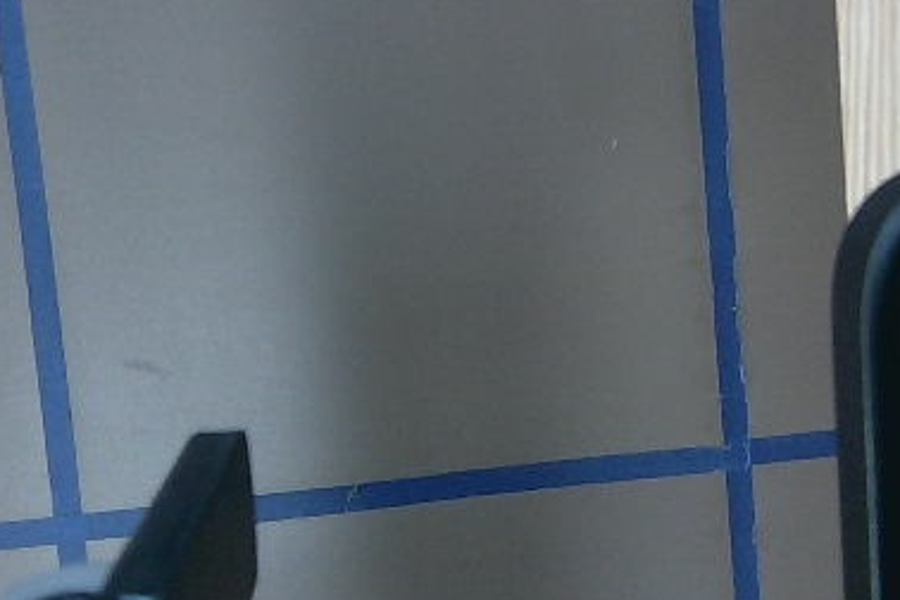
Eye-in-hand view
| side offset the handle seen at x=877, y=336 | 37 millimeters to the right |
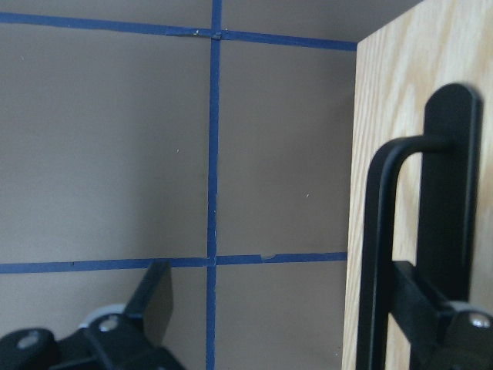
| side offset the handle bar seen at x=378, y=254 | 37 millimeters to the right |
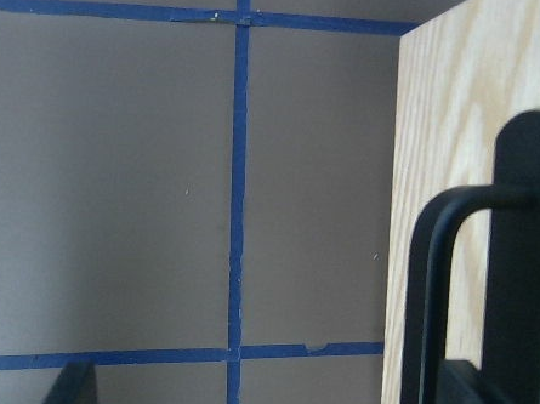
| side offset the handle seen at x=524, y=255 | 96 millimeters to the right |
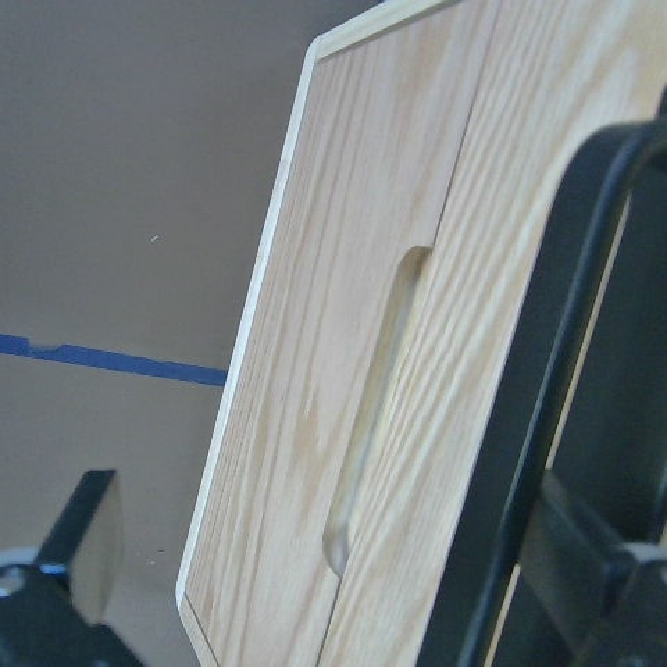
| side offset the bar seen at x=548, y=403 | 43 millimeters to the right |
